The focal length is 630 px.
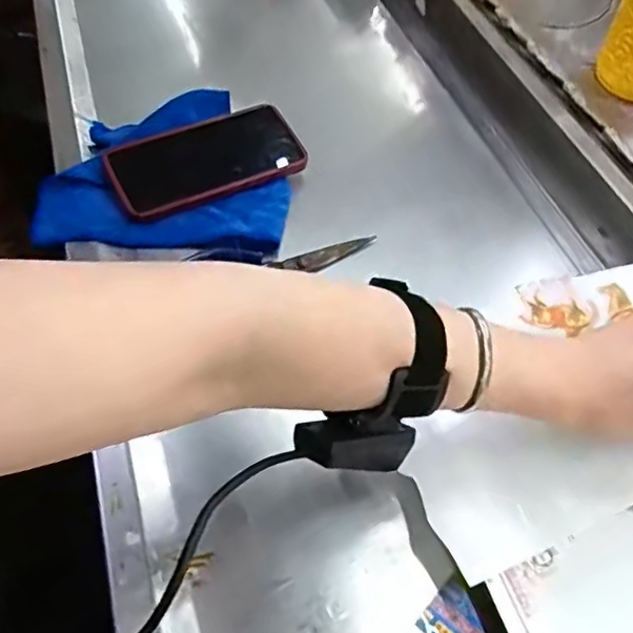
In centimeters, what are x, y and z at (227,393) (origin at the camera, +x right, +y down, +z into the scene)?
(-3.9, 3.4, 27.7)

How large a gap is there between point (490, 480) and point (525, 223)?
0.301 metres

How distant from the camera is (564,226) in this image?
0.633 metres

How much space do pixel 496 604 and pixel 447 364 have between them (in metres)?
0.145

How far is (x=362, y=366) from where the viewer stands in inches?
11.85

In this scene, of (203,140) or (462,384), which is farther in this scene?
(203,140)

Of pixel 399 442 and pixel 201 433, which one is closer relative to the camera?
pixel 399 442

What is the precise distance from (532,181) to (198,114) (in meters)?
0.343

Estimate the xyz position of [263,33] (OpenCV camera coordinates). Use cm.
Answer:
(-8.8, -47.2, 105.2)

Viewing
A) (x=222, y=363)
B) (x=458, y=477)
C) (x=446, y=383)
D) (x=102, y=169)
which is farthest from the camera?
(x=102, y=169)

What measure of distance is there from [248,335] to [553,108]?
1.594 feet

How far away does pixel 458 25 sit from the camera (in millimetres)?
704

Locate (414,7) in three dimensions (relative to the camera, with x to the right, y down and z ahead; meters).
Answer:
(0.131, -0.412, 0.842)

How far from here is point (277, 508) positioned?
1.391ft

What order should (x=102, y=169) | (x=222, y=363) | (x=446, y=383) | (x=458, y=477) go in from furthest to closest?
1. (x=102, y=169)
2. (x=458, y=477)
3. (x=446, y=383)
4. (x=222, y=363)

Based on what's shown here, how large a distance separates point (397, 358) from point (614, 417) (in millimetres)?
167

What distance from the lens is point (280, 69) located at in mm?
1100

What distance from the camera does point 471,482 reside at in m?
0.397

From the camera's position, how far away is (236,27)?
41.57 inches

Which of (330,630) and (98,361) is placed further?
(330,630)

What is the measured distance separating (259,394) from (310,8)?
0.865 meters

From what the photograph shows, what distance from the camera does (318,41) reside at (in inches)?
40.62

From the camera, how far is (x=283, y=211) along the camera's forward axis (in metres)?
0.547
